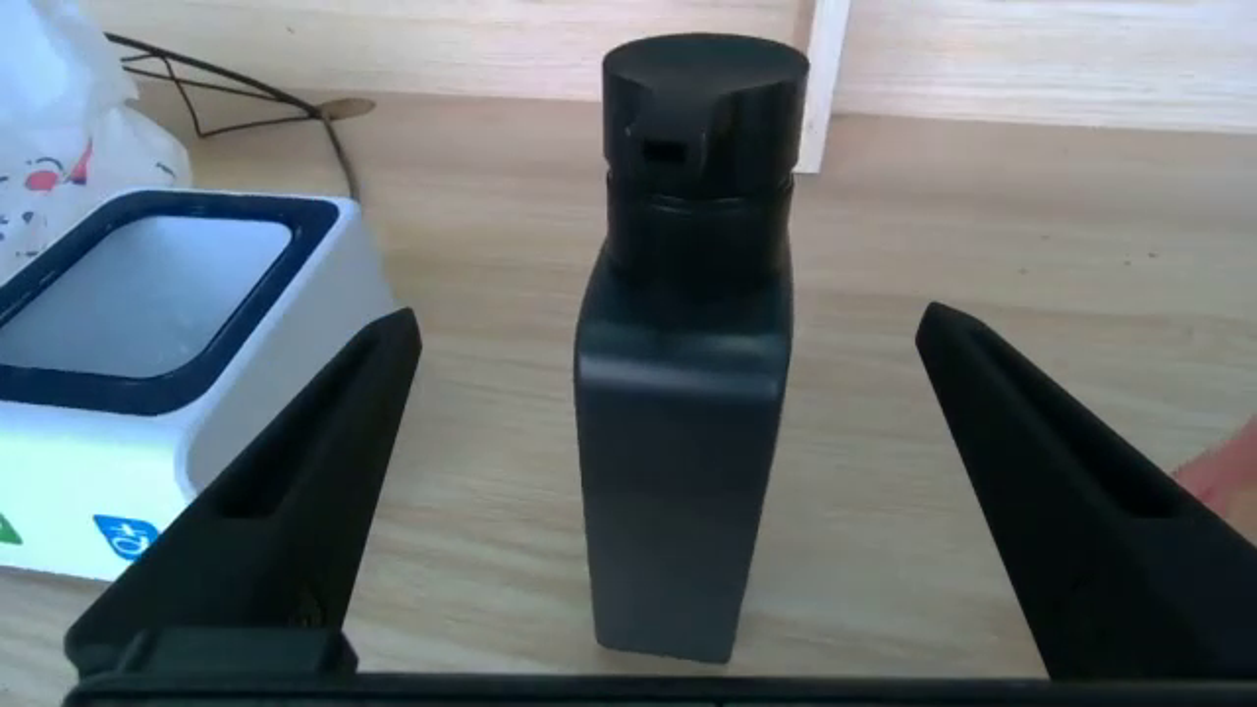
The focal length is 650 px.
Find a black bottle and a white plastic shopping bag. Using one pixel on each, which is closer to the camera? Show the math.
Black bottle: at (688, 313), depth ≈ 10.5 cm
White plastic shopping bag: at (85, 150), depth ≈ 28.6 cm
Compare the depths: 10.5 < 28.6
Closer to the camera: black bottle
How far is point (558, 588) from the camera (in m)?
0.19
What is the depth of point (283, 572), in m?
0.07
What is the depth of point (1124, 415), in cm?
23.4
